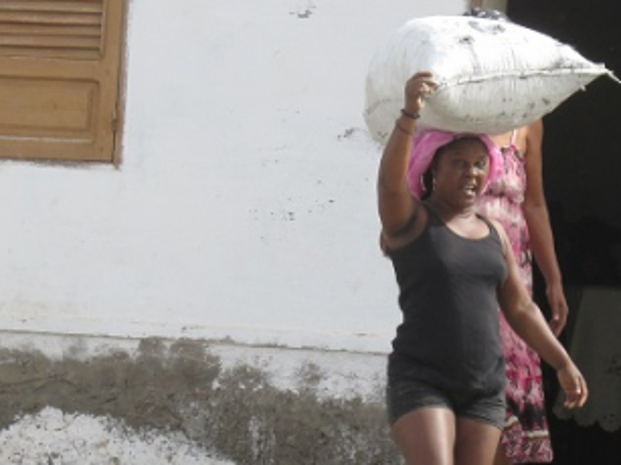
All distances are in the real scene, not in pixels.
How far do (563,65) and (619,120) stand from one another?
27.7 ft

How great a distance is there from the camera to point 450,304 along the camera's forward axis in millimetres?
11397

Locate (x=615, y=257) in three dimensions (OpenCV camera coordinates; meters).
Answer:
(1.43, 0.12, 19.15)

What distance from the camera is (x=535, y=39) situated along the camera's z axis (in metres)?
11.9

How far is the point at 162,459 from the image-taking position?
14.4m

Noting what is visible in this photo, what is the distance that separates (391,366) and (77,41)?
3284mm

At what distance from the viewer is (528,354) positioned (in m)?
12.8

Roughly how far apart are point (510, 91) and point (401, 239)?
1.77 ft

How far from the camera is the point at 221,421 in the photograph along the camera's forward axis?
564 inches

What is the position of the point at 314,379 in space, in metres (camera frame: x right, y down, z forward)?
(0.01, 0.51, 14.26)

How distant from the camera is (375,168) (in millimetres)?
14205

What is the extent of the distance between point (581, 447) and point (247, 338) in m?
2.97

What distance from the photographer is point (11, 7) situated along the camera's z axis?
1470 cm

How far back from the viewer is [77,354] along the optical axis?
14.5 meters

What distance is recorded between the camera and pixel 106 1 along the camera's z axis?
47.8 ft

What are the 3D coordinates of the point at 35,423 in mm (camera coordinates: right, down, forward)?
(-974, 677, 14508)
